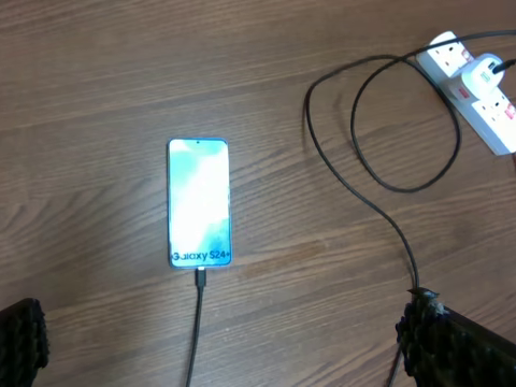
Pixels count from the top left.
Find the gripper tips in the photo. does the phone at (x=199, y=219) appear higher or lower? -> higher
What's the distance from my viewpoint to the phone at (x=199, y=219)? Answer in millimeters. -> ~427 mm
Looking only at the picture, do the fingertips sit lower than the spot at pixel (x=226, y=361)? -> no
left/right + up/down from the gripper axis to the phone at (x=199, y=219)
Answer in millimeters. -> left 18 mm; down 144 mm
